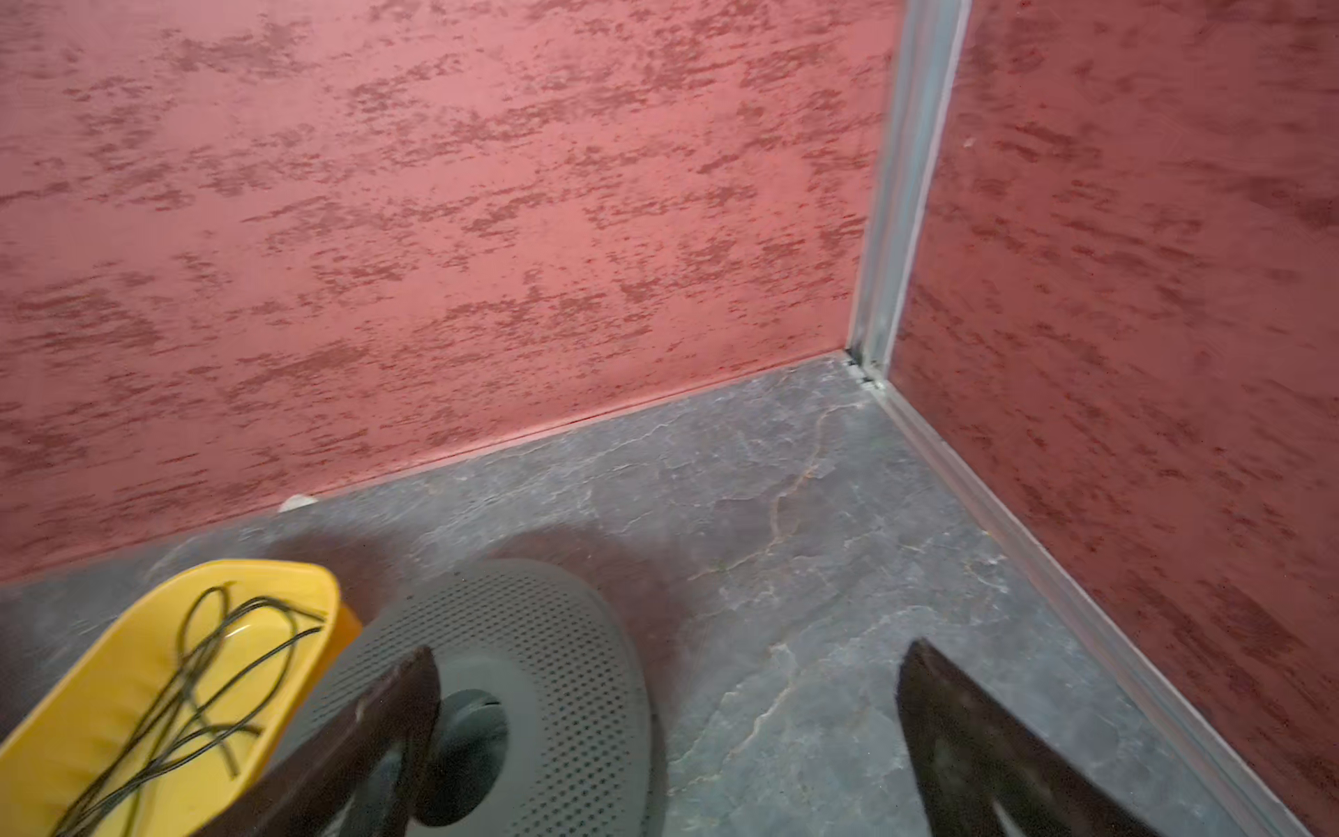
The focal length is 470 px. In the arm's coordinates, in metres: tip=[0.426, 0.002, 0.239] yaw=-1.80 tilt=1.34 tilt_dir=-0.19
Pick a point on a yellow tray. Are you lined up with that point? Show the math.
Yellow tray: at (174, 797)
Where the gripper would land, going straight down: below the image
Gap right in the image ≈ -0.340 m
Gap up in the image ≈ 0.041 m
Image right, in the arm's axes = (cos(yaw), sin(yaw)) = (cos(-1.80), sin(-1.80)) = (-0.227, -0.974)
Image up, in the arm's axes = (-sin(yaw), cos(yaw)) = (0.974, -0.227)
Move = gap right · image right + gap up · image up = -0.340 · (-0.227, -0.974) + 0.041 · (0.974, -0.227) = (0.117, 0.322) m
Target = tip + move = (0.426, 0.002) + (0.117, 0.322) = (0.543, 0.324) m
Distance to move = √(0.117² + 0.322²) = 0.343 m
Lined up (within 0.02 m)? 0.343 ≥ 0.02, so no
